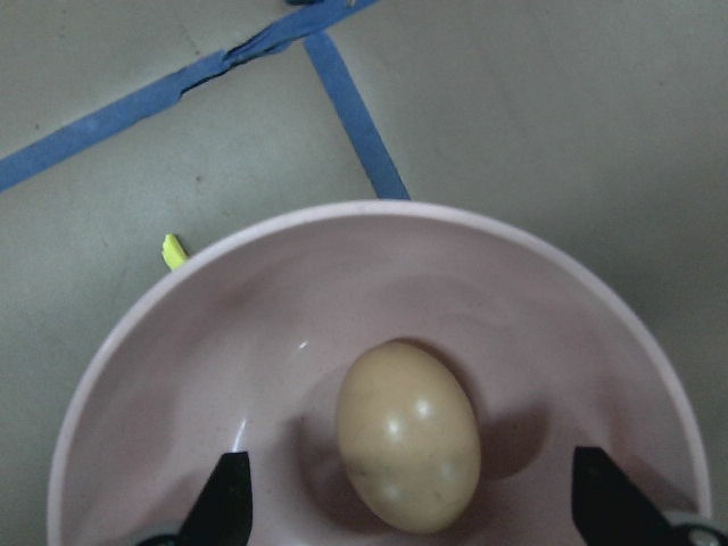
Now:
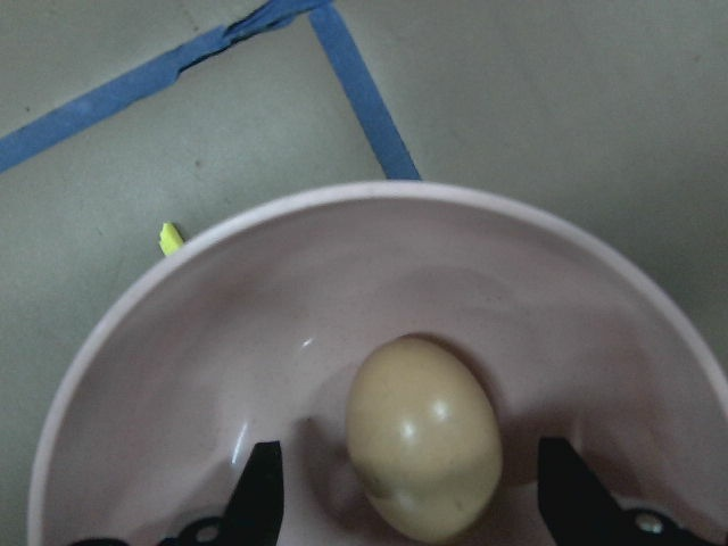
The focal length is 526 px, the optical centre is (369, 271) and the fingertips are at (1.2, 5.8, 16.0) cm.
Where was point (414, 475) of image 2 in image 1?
[396, 469]
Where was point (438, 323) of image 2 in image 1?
[423, 328]
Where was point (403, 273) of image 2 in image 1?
[390, 281]
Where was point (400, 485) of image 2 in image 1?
[384, 478]
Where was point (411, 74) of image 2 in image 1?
[398, 96]
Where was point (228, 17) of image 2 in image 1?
[227, 43]
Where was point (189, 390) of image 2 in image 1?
[191, 390]
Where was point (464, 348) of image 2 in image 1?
[447, 351]
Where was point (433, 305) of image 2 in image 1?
[419, 310]
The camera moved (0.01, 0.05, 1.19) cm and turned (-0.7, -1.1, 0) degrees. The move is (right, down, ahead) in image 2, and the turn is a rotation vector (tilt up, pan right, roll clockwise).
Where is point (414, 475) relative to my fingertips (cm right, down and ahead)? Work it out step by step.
Same point in image 1: (396, 469)
Lens distortion: small, but there's too little parallax to triangulate reliably
Depth by eye ≈ 14.3 cm
Right of the camera = (x − centre x) × depth / focal length = (414 − 369) × 14.3 / 526 = 1.2 cm
Down from the camera = (y − centre y) × depth / focal length = (475 − 271) × 14.3 / 526 = 5.5 cm
Offset = (right, down, depth) − fingertips = (1.2, 5.5, 14.3) − (1.2, 5.8, 16.0) = (0.0, -0.3, -1.7) cm
Would the fingertips close on that exact spot? yes
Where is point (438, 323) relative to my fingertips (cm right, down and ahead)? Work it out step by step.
Same point in image 1: (423, 328)
Lens distortion: small
Without the rotation = (423, 328) rotated by (0.7, 1.1, 0) degrees = (433, 322)
Disparity in x = 433 − 438 = -5 px, too small to triangulate
Depth by eye ≈ 16.4 cm
Right of the camera = (x − centre x) × depth / focal length = (438 − 369) × 16.4 / 526 = 2.2 cm
Down from the camera = (y − centre y) × depth / focal length = (323 − 271) × 16.4 / 526 = 1.6 cm
Offset = (right, down, depth) − fingertips = (2.2, 1.6, 16.4) − (1.2, 5.8, 16.0) = (1.0, -4.2, 0.4) cm
Would the fingertips close on that exact spot? no
